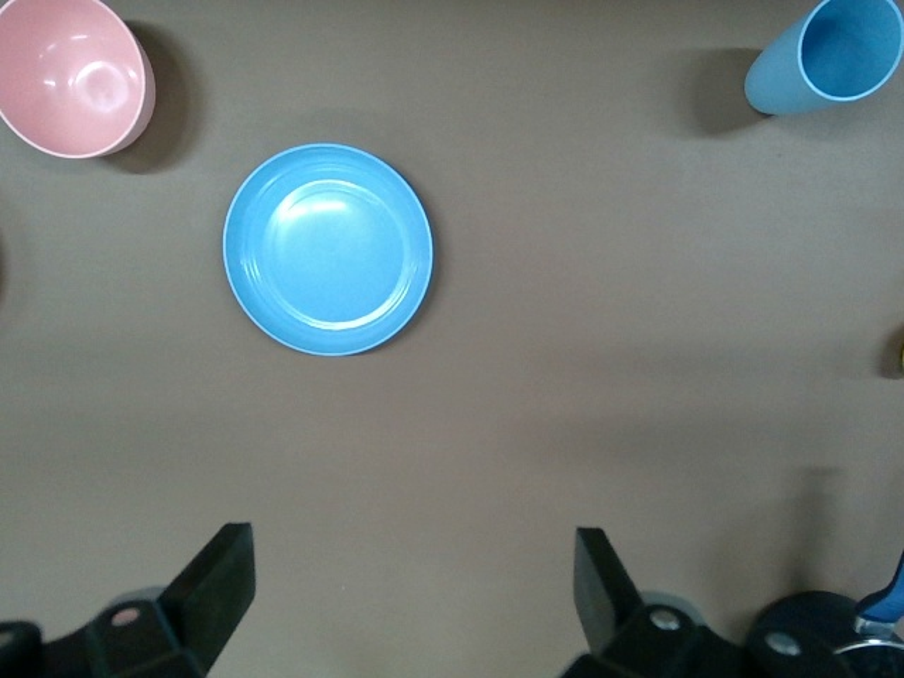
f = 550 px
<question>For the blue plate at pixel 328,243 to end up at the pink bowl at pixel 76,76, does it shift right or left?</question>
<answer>left</answer>
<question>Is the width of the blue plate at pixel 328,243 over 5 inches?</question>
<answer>yes</answer>
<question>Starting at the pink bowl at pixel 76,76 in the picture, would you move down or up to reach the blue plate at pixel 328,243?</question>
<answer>down</answer>
